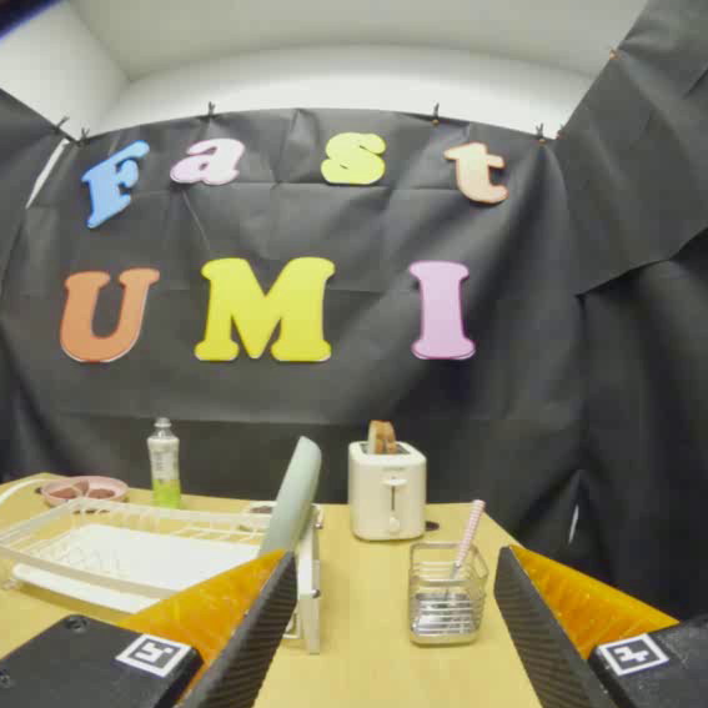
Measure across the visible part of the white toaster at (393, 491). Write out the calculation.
Real span ≈ 12.7 cm
Edge pixels: (347, 491), (425, 491)
Span in the image = 425 - 347 = 78 px
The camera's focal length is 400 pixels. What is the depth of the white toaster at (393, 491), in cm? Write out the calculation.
Depth = focal length × real span / span in the image = 400 × 12.7 / 78 = 65.1 cm
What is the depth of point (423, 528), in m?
0.659
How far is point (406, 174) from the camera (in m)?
1.014
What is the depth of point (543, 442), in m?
1.066
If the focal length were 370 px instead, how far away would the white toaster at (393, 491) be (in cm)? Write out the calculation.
Depth = focal length × real span / span in the image = 370 × 12.7 / 78 = 60.2 cm
